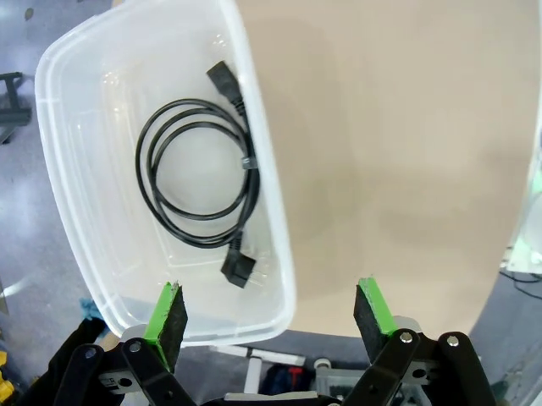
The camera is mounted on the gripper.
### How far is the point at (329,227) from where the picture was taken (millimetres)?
365 millimetres

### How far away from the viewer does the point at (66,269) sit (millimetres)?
1478 millimetres

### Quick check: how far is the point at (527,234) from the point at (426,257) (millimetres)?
346 millimetres

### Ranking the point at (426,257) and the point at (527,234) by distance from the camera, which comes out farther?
The point at (527,234)

